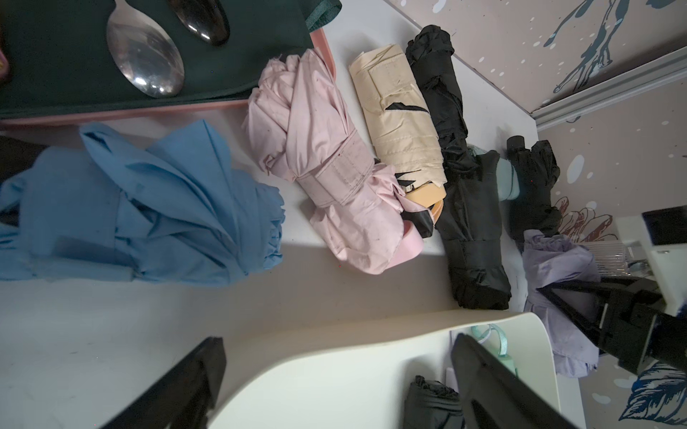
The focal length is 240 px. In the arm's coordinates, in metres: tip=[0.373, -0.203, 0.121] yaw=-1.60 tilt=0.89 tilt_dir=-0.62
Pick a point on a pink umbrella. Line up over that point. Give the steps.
Pink umbrella: at (308, 146)
Going straight down, the gripper lands at: (258, 310)
Gap right in the image ≈ 0.012 m
Gap up in the image ≈ 0.106 m
Image right, in the arm's axes = (cos(yaw), sin(yaw)) = (cos(-1.60), sin(-1.60)) = (-0.029, -1.000)
Image up, in the arm's axes = (-sin(yaw), cos(yaw)) = (1.000, -0.029)
Move = gap right * image right + gap up * image up = 0.012 * (-0.029, -1.000) + 0.106 * (1.000, -0.029) = (0.106, -0.015) m
Goal = tip + move = (0.373, -0.203) + (0.106, -0.015) = (0.479, -0.218) m
Distance to move = sqrt(0.106^2 + (-0.015)^2) = 0.107 m
Lined up before moving (within 0.02 m)? 0.107 >= 0.02, so no
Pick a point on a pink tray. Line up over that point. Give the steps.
Pink tray: at (77, 118)
Going straight down, the gripper lands at: (258, 310)
Gap right in the image ≈ -0.112 m
Gap up in the image ≈ 0.107 m
Image right, in the arm's axes = (cos(yaw), sin(yaw)) = (cos(-1.60), sin(-1.60)) = (-0.029, -1.000)
Image up, in the arm's axes = (-sin(yaw), cos(yaw)) = (1.000, -0.029)
Move = gap right * image right + gap up * image up = -0.112 * (-0.029, -1.000) + 0.107 * (1.000, -0.029) = (0.110, 0.109) m
Goal = tip + move = (0.373, -0.203) + (0.110, 0.109) = (0.483, -0.094) m
Distance to move = sqrt(0.110^2 + 0.109^2) = 0.155 m
Lined up before moving (within 0.02 m)? 0.155 >= 0.02, so no
